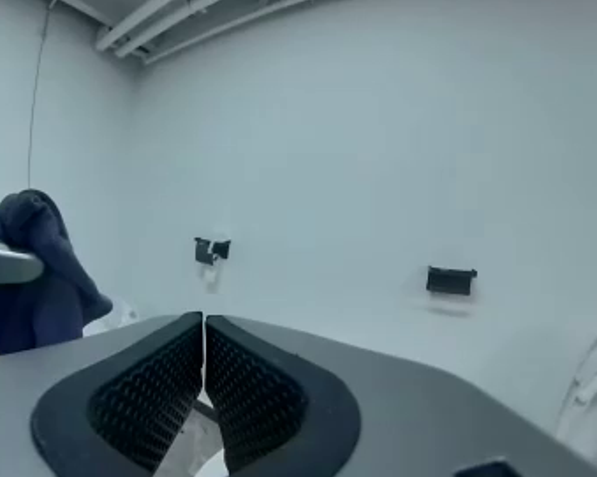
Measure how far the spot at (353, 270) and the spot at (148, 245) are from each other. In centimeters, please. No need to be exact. ~130 cm
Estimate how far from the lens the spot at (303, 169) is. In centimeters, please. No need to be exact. ~128 cm
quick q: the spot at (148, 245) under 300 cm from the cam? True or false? true
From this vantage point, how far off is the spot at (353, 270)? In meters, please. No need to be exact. ~1.21 m
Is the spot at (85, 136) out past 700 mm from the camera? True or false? true
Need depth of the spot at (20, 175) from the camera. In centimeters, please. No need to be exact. ~99 cm
